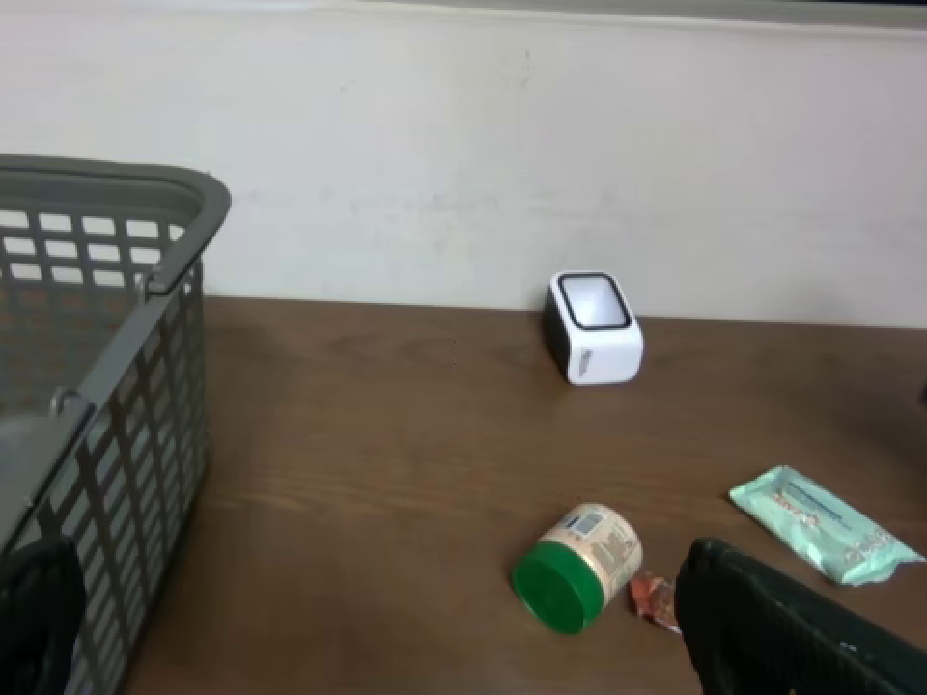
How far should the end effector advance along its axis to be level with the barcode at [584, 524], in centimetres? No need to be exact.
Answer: 31cm
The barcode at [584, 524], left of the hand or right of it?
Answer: right
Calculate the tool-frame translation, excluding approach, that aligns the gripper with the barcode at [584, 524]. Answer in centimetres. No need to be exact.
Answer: 16cm to the right, then 26cm down
